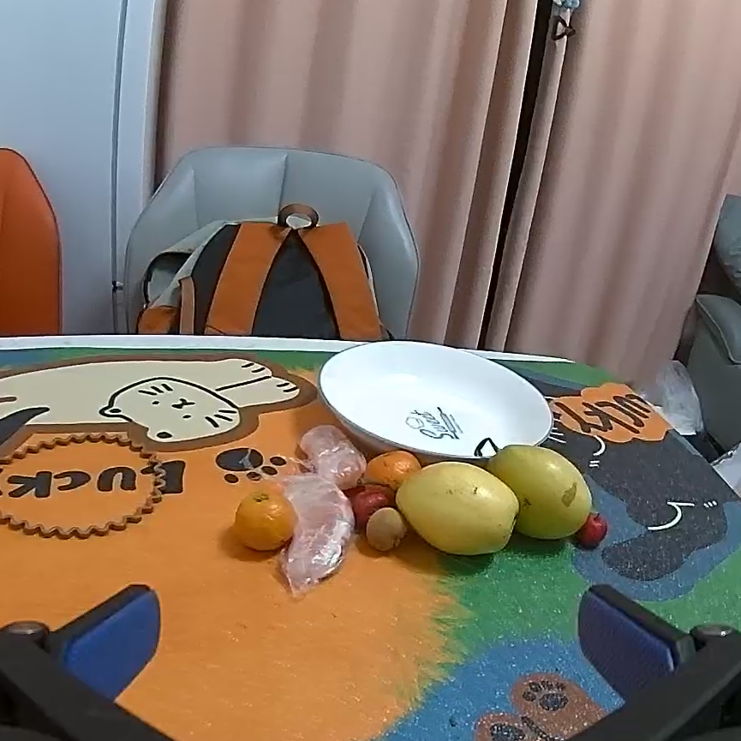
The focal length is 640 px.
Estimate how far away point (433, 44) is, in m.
1.453
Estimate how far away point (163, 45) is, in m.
1.308
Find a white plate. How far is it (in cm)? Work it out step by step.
Location: (423, 398)
Opposite edges: (318, 379), (551, 424)
Apparent span = √((551 − 318)² + (424 − 379)²) = 237 px
Actual span ≈ 20.4 cm
Depth = focal length × actual span / apparent span = 640 × 20.4 / 237 = 55.1 cm
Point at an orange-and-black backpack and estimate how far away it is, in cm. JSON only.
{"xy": [257, 278], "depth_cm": 90.0}
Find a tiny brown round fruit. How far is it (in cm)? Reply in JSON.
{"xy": [385, 530], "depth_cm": 41.6}
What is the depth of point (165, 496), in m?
0.439
